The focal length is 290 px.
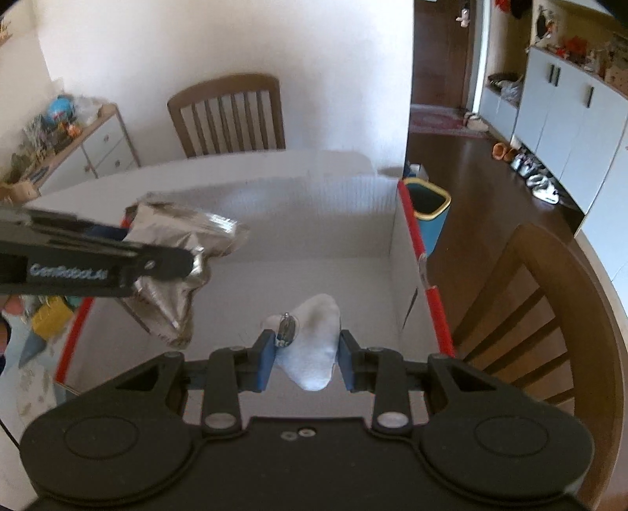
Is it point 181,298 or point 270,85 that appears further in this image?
point 270,85

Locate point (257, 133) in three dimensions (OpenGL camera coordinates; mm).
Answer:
(-210, 562, -1112)

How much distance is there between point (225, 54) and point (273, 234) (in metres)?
1.028

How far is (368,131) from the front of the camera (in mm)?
1174

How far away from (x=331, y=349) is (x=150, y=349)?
247 mm

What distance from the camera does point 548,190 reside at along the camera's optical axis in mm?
1442

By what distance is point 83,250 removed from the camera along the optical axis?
3.57 inches

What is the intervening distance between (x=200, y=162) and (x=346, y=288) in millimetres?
414

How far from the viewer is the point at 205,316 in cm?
30.6

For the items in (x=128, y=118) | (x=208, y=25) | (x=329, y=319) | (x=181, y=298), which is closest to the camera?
(x=329, y=319)

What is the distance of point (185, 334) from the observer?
6.66 inches

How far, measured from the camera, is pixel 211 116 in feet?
3.422

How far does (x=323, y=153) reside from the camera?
506 millimetres

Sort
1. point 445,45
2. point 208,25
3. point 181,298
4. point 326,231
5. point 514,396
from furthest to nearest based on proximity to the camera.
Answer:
point 445,45 → point 208,25 → point 326,231 → point 181,298 → point 514,396

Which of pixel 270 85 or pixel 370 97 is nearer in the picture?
pixel 270 85

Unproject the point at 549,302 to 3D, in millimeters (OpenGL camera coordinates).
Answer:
(342, -48, -307)

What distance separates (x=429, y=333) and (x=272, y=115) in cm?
107.3

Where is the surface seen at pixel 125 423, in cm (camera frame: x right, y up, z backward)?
(-4.0, -3.4, -4.8)

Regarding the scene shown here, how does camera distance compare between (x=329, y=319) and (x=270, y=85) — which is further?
(x=270, y=85)

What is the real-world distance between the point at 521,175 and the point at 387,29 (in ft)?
5.246

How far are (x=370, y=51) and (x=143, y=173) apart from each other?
0.932 m

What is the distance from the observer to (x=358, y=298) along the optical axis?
0.306 meters

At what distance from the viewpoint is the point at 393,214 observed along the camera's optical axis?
0.288 metres
